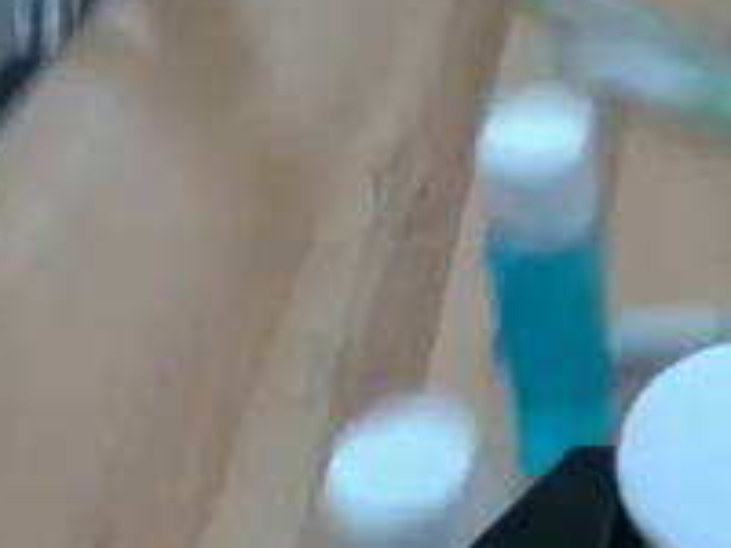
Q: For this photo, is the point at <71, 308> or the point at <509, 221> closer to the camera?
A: The point at <509, 221>
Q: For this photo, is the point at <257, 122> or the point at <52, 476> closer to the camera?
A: The point at <52, 476>
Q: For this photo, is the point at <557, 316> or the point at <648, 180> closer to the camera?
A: The point at <557, 316>
